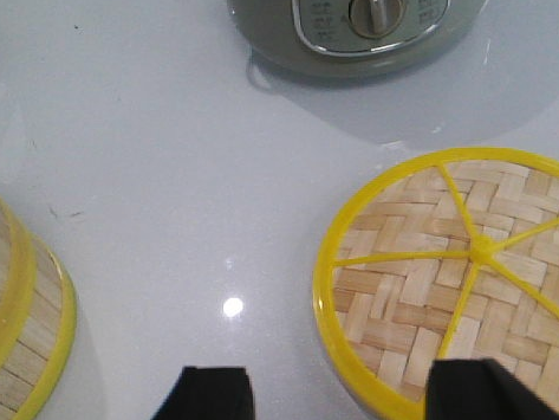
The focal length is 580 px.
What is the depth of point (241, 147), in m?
0.503
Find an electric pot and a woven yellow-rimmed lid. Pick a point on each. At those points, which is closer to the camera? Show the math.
Electric pot: pixel (314, 25), depth ≈ 45.2 cm
Woven yellow-rimmed lid: pixel (480, 252), depth ≈ 36.2 cm
Comparison: 36.2 < 45.2
Answer: woven yellow-rimmed lid
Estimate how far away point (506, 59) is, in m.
0.517
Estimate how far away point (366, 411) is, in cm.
36.4
